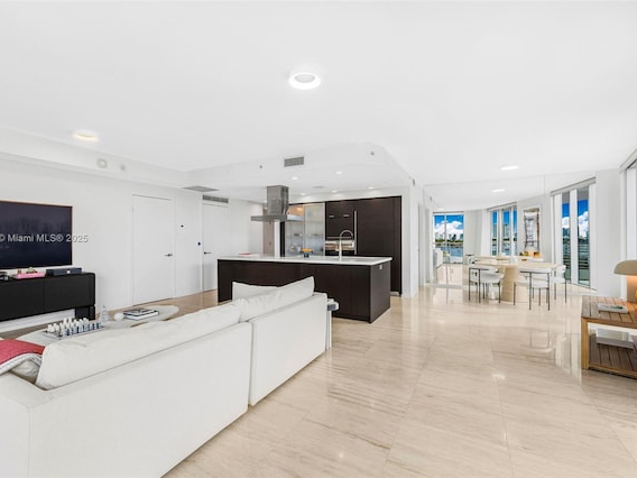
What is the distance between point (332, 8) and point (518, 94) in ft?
6.77

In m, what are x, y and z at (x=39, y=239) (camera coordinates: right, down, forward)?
(-4.06, 0.01, 4.45)

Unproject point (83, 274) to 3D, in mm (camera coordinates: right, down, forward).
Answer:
(-3542, 529, 4641)

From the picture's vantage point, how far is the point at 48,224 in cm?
455

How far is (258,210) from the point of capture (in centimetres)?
897

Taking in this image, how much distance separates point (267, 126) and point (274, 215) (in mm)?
2821

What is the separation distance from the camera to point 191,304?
5931 mm

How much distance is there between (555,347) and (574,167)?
379 centimetres

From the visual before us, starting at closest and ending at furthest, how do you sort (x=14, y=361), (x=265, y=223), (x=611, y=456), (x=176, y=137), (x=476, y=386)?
1. (x=14, y=361)
2. (x=611, y=456)
3. (x=476, y=386)
4. (x=176, y=137)
5. (x=265, y=223)

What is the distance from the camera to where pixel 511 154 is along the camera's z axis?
5.03 metres

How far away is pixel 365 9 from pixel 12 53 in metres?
2.49

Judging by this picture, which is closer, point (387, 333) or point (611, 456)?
point (611, 456)

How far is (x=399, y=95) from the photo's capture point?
2.95m

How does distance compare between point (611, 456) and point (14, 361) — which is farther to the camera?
point (611, 456)

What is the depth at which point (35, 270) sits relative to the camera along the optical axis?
14.1ft

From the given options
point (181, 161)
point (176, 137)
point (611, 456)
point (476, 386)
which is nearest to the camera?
point (611, 456)

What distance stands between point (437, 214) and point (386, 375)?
32.4 ft

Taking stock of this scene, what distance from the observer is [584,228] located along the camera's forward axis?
7197mm

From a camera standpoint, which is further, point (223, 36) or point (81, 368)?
point (223, 36)

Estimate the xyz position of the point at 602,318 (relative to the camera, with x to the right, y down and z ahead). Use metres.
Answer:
(2.64, 0.74, 3.13)

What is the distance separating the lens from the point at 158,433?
63.1 inches

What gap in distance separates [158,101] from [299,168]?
90.3 inches

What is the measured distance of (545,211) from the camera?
24.1 feet
